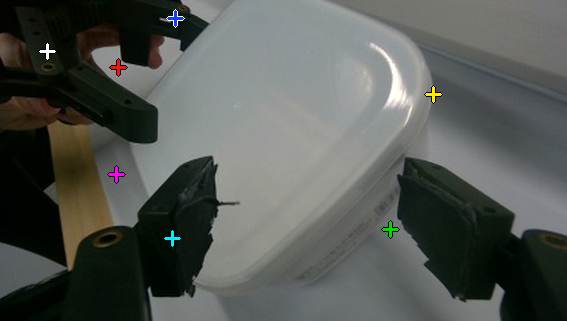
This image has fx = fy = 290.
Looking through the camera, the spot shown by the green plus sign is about fourteen centimetres away.
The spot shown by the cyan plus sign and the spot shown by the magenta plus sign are twenty-one centimetres apart.
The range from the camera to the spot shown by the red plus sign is thirty-three centimetres.
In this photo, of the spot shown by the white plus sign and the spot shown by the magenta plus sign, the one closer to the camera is the spot shown by the white plus sign.
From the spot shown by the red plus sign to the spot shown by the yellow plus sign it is thirty-three centimetres.
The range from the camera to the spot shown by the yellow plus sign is seventeen centimetres.
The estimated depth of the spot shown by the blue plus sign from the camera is eighteen centimetres.
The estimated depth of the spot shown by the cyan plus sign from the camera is six centimetres.
